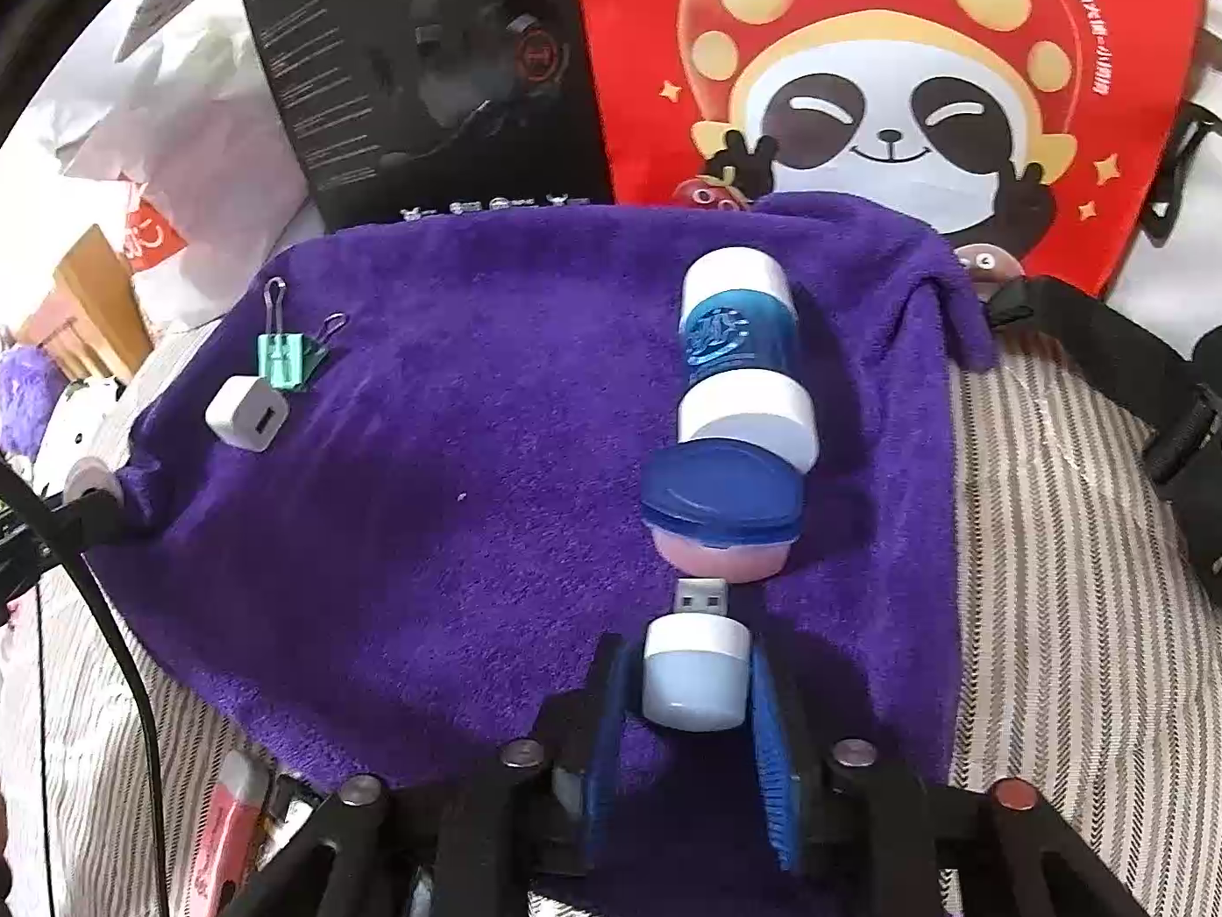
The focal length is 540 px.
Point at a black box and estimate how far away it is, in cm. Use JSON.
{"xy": [451, 97], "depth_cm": 18.1}
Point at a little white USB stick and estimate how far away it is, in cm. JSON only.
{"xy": [694, 647], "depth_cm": 10.9}
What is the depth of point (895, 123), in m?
0.145
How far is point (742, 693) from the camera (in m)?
0.109
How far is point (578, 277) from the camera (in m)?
0.201
